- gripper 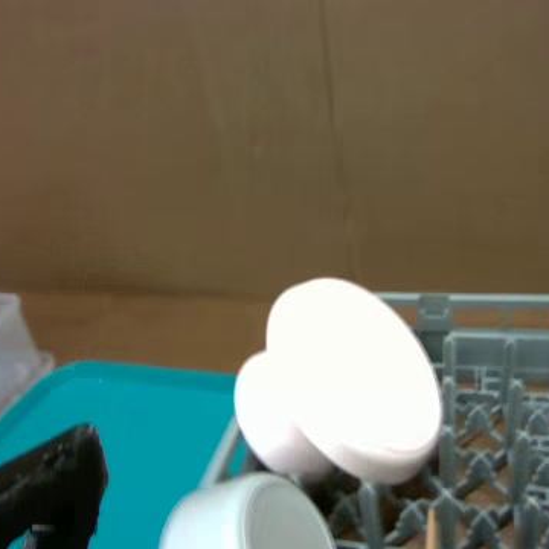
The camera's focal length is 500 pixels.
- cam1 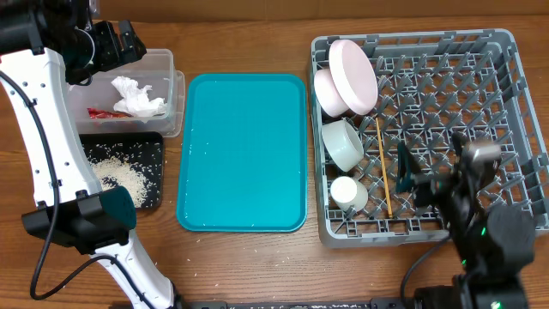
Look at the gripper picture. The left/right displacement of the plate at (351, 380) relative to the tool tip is 0.3 in to the right.
